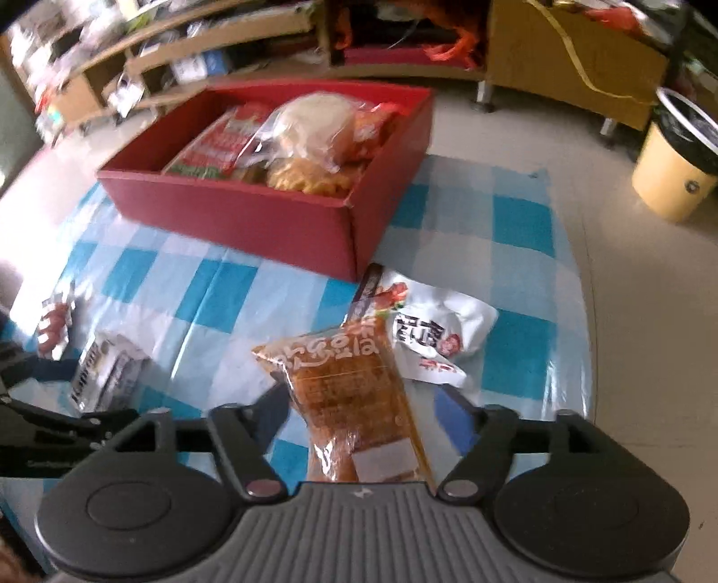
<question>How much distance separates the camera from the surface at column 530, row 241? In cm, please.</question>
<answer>roughly 23.3cm</answer>
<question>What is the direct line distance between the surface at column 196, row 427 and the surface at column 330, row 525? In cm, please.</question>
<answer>roughly 5.1cm</answer>
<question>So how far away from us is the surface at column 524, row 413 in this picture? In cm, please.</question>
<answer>roughly 18.0cm</answer>
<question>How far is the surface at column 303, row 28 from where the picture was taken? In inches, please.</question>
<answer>roughly 21.9in</answer>
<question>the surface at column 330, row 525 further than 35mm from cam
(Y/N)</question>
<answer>Y</answer>
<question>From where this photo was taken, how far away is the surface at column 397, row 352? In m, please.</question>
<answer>roughly 0.196m</answer>
